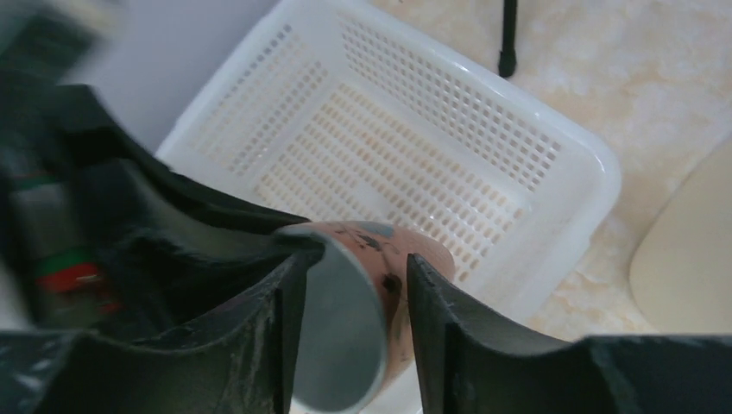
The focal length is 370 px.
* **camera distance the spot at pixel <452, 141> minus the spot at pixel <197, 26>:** -72 millimeters
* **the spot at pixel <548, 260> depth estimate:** 244 millimeters
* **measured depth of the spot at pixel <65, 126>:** 99 millimeters
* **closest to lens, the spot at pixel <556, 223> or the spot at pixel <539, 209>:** The spot at pixel <556, 223>
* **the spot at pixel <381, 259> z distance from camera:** 148 millimeters
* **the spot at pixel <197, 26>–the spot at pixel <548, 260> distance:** 465 millimeters
